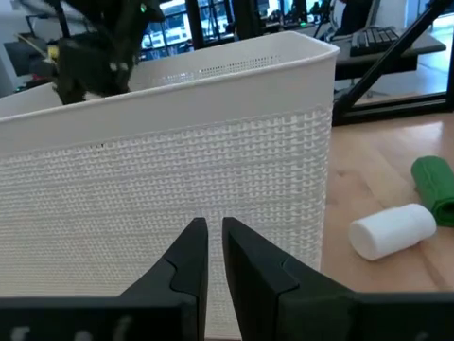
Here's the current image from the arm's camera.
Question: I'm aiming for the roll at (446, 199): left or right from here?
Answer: right

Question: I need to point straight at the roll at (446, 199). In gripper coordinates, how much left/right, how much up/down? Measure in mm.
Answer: right: 257 millimeters, down: 74 millimeters

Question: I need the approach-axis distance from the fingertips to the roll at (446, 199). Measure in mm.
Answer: 185 millimeters

